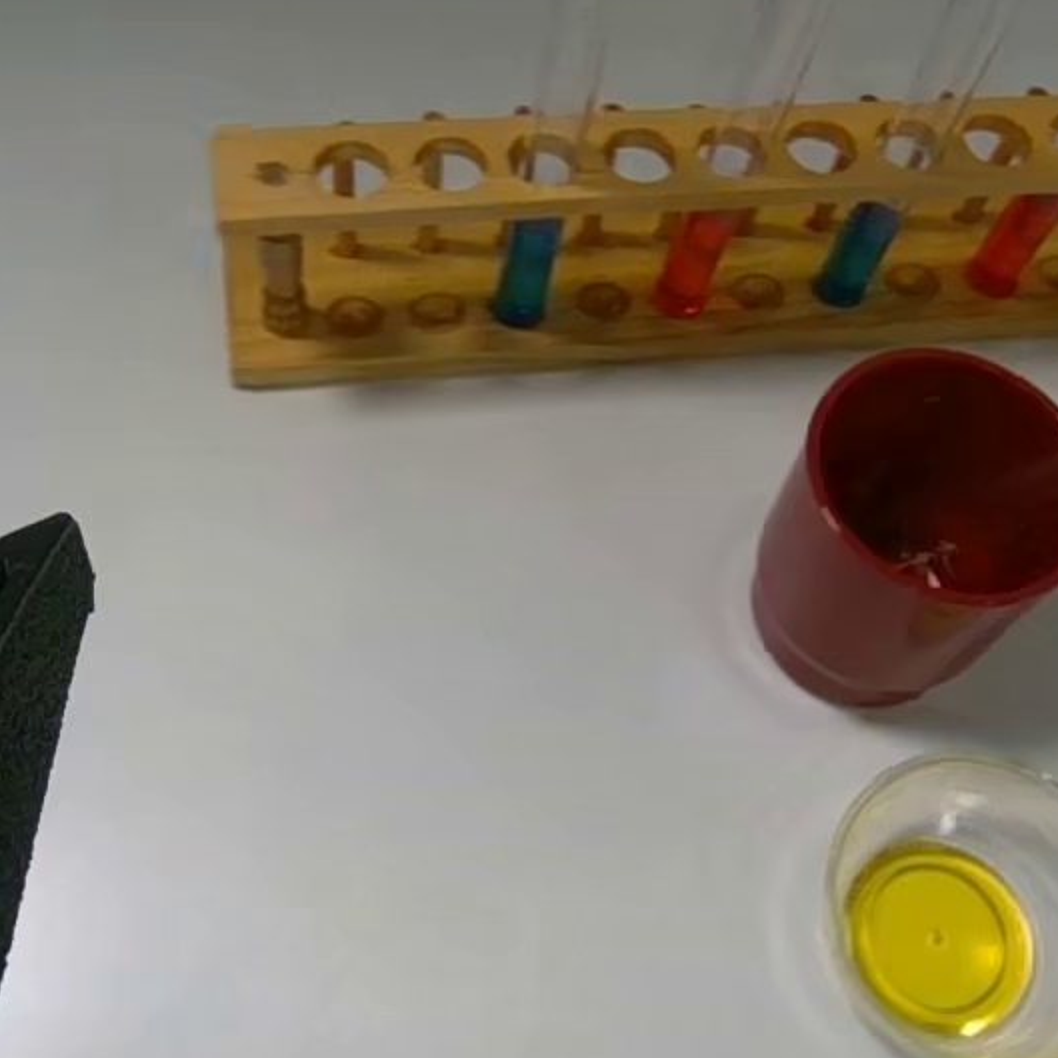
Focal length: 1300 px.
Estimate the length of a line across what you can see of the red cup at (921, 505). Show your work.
Physical span ~ 10.9 cm
Edges: (766, 644), (1046, 396)
Span in the image = sqrt((1046 - 766)**2 + (644 - 396)**2) = 374 px
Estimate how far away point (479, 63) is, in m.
0.540
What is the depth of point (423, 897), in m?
0.381
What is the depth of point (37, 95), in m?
0.516
